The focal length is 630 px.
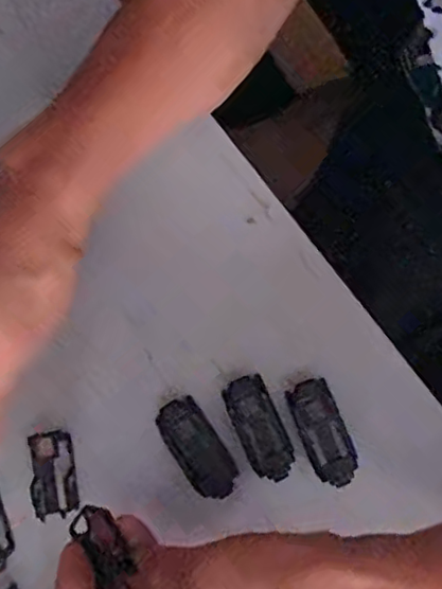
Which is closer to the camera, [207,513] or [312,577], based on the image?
[312,577]

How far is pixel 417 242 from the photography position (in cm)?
42.8

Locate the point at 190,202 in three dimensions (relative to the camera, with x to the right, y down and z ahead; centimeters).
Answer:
(-1.7, -5.0, 34.2)

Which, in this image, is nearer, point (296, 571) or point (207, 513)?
point (296, 571)

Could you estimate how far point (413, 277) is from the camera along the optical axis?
1.402 feet

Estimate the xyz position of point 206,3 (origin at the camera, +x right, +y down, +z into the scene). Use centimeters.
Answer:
(-0.8, -14.5, 31.0)

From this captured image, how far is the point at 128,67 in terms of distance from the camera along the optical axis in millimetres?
292

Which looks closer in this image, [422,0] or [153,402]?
[422,0]

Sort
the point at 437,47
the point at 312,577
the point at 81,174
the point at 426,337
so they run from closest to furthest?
1. the point at 312,577
2. the point at 81,174
3. the point at 437,47
4. the point at 426,337

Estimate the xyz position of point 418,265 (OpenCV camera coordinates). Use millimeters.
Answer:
(135, -20, 427)

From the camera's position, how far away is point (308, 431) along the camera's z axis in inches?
12.21

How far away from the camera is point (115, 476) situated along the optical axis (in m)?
0.33

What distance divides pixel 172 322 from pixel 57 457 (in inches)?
3.45

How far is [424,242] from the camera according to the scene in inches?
16.81

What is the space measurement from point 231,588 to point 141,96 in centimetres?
21.5

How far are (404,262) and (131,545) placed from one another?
25.5cm

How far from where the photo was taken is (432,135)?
0.42 m

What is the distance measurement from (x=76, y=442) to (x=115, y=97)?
17.2 cm

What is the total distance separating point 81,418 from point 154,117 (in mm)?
157

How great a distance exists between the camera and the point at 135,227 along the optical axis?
13.22 inches

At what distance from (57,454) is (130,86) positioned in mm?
182

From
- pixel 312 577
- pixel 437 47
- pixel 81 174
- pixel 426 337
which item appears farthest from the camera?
pixel 426 337

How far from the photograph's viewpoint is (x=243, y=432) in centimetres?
31.1
